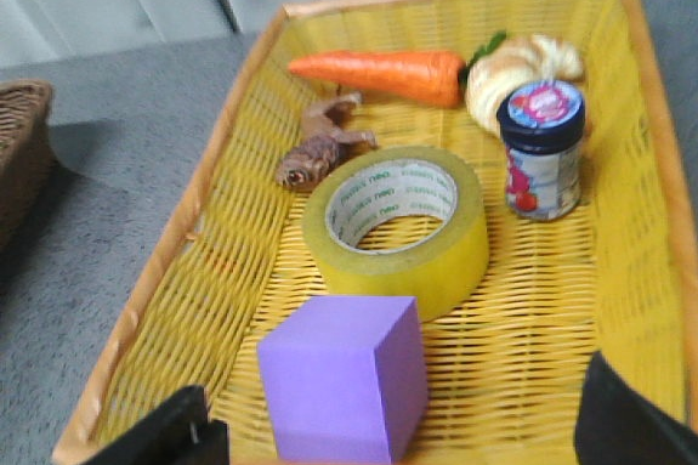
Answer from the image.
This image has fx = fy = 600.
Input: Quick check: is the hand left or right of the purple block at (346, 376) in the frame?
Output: right
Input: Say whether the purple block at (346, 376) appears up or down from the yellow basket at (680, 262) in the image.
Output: down
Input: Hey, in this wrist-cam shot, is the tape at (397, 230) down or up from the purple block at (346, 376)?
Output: up
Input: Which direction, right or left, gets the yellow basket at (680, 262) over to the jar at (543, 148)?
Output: left
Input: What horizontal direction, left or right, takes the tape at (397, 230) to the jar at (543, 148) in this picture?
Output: right
